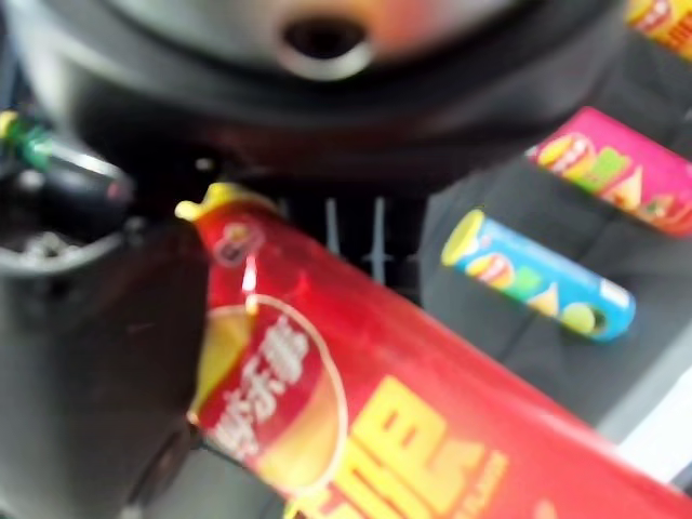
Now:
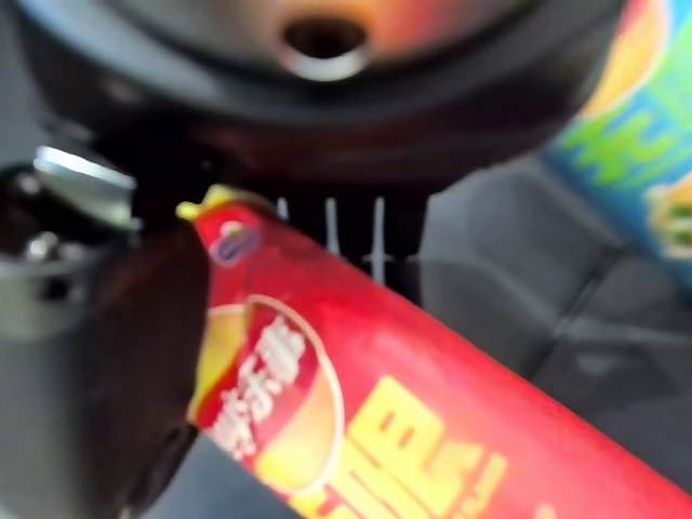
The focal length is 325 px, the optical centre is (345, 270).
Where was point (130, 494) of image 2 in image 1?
on the gripper
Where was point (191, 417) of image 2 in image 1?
on the gripper
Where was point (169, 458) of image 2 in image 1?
on the gripper
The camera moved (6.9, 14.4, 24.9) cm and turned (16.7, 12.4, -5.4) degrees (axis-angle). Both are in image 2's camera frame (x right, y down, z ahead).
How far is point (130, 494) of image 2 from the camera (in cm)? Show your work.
In image 1: it moves with the camera, so can't triangulate
Estimated depth: about 7.3 cm
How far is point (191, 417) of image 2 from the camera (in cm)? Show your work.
In image 1: it moves with the camera, so can't triangulate
Estimated depth: about 8.4 cm
